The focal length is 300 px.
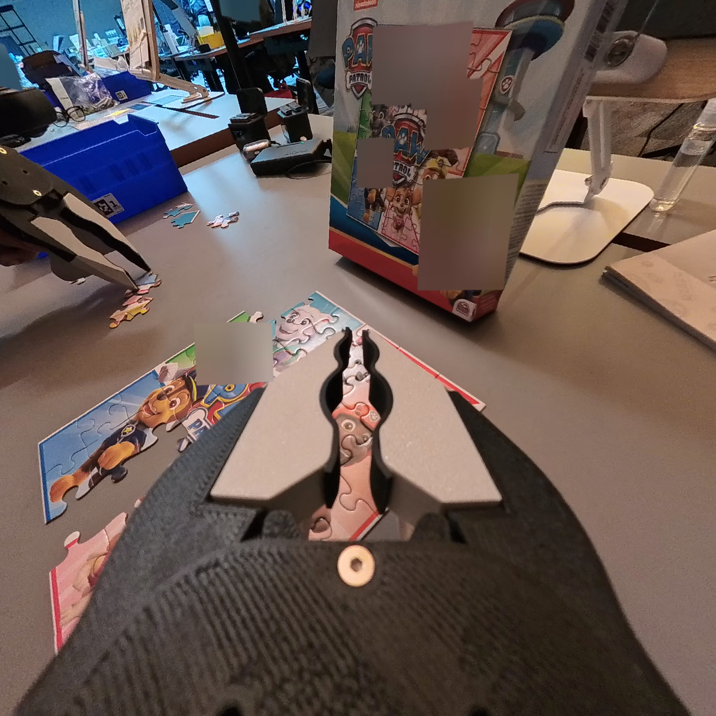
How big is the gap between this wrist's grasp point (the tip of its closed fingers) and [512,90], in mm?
151

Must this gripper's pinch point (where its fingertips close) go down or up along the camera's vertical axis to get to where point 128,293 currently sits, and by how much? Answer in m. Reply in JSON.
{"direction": "up", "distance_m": 0.065}

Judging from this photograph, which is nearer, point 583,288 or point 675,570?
point 675,570

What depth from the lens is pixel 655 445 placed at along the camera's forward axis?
0.166 m

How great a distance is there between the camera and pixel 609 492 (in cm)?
15.6

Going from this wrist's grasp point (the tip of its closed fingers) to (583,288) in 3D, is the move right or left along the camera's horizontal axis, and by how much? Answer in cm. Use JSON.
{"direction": "right", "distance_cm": 18.4}

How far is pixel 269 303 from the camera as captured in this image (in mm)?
308

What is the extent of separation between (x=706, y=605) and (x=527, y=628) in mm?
160

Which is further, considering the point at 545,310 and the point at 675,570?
the point at 545,310

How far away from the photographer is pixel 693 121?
1809 mm

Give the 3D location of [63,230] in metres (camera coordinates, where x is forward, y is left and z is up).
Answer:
(0.311, 0.305, 0.132)

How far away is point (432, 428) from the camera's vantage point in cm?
8.1

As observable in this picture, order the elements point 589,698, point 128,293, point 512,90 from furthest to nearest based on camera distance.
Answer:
point 128,293 > point 512,90 > point 589,698

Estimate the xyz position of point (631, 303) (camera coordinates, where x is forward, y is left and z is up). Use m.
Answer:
(0.228, -0.208, 0.041)

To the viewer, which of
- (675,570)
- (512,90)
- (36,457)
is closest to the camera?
(675,570)

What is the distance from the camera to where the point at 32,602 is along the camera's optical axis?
17.2cm

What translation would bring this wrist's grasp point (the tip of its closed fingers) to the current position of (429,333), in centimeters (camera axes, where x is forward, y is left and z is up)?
(9.2, -5.8, 0.5)

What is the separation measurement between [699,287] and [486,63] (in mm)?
217

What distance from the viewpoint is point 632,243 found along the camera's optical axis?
10.58 inches

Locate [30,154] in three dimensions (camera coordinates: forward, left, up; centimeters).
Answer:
(53.7, 58.5, 36.4)

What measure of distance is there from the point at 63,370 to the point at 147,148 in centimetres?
40.4

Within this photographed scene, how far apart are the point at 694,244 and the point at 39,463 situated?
55.0cm

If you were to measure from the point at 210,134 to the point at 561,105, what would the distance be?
79.6cm

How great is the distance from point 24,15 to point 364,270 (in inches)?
277.90

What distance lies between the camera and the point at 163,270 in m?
0.390

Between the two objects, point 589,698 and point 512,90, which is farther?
point 512,90

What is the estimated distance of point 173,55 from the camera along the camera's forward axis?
3.636m
